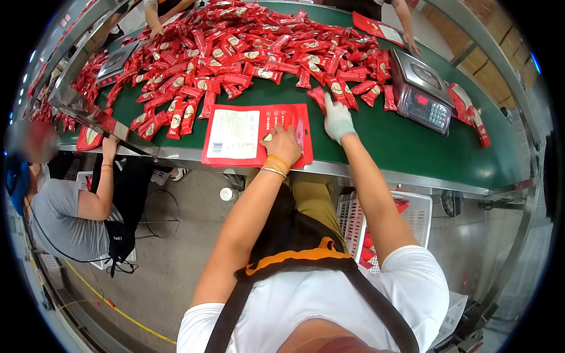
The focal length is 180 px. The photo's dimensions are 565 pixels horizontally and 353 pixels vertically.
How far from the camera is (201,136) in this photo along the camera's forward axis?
0.530 metres

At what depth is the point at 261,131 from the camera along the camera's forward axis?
53.5 centimetres

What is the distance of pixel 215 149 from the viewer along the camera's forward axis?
499 millimetres

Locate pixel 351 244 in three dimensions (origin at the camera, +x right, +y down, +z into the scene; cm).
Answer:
(34.7, 33.8, 81.1)

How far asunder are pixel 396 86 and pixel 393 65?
4.55 inches

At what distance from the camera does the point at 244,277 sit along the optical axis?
0.271 meters

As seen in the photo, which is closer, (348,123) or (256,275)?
(256,275)

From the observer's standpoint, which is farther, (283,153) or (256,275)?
(283,153)

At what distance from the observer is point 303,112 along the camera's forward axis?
0.535 metres

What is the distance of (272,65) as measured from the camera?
1.723ft

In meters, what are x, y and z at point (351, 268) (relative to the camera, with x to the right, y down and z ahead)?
(0.113, 0.148, 0.249)

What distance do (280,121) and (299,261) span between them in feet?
1.329

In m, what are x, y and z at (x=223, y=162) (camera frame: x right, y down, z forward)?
(-0.164, -0.039, 0.492)

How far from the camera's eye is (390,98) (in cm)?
55.0

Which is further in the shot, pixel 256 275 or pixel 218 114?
pixel 218 114

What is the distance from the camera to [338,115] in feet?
1.535

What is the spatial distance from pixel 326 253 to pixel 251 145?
358 millimetres

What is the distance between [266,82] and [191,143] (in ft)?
1.096

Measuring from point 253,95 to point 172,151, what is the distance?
33.3cm

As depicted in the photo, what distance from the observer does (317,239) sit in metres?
0.479

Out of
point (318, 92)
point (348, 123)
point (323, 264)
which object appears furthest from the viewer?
point (318, 92)

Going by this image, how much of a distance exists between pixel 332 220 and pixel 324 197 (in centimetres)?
8.7

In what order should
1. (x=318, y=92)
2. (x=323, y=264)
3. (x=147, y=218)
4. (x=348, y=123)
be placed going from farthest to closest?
(x=147, y=218)
(x=318, y=92)
(x=348, y=123)
(x=323, y=264)
